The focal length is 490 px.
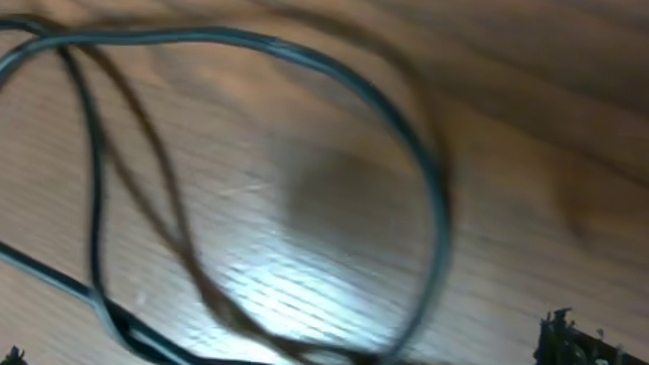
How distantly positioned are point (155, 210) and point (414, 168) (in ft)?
0.281

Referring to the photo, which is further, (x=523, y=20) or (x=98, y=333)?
(x=98, y=333)

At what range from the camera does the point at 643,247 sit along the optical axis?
0.129m

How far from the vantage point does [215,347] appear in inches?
6.27

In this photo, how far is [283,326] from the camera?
0.153 m

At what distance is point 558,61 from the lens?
13.2 centimetres

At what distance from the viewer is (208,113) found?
156mm

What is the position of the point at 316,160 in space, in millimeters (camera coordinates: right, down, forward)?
(-3, -6, 148)

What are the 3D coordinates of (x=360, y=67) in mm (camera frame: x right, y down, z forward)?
(10, -32, 144)

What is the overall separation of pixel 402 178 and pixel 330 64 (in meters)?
0.039

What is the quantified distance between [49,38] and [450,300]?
0.160 metres

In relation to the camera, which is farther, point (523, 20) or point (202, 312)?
point (202, 312)

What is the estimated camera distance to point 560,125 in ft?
0.435

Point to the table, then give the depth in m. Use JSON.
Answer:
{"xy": [579, 29], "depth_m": 0.131}

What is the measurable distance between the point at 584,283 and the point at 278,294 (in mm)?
84

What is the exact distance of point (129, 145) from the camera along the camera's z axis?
0.536 feet

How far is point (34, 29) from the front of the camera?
17.0 cm

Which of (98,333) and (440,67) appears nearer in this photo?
(440,67)
